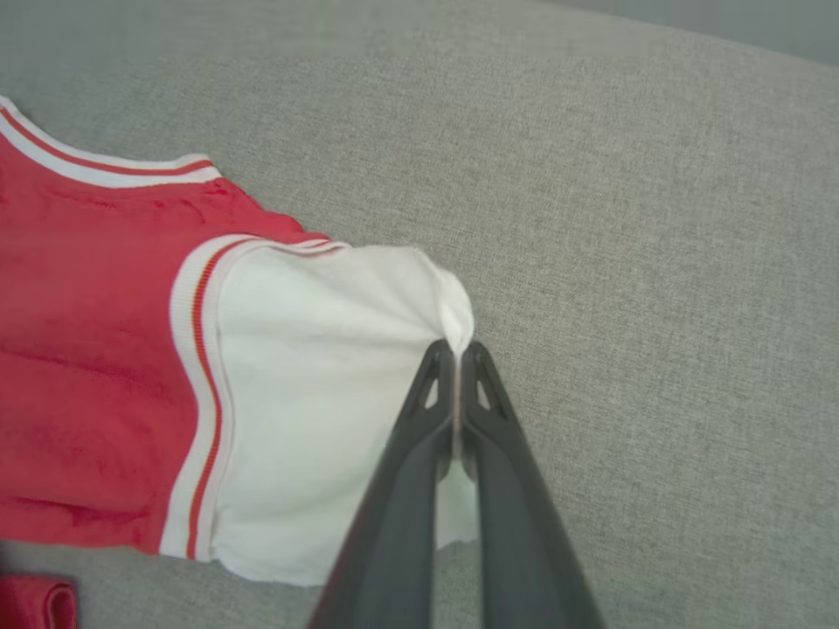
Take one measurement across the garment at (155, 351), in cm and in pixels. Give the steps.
Actual size: about 17.1 cm
Edge pixels: (125, 543), (187, 156)
Size in the image = sqrt((187 - 125)^2 + (543 - 156)^2) = 392 px
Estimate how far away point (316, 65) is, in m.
0.230
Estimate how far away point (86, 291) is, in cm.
15.5
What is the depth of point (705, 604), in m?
0.151
